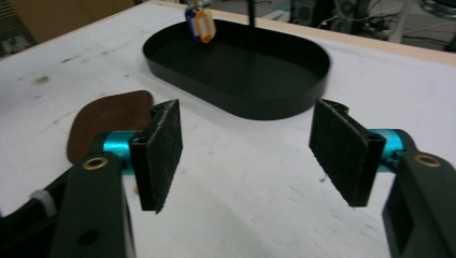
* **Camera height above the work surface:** 181 mm
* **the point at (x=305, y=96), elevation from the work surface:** 24 mm
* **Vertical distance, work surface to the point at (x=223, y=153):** 0 mm
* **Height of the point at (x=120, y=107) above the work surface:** 25 mm
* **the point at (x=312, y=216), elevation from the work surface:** 0 mm
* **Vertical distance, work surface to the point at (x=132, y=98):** 25 mm
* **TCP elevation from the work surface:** 97 mm
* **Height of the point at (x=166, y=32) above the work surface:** 23 mm
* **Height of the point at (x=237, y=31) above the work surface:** 20 mm
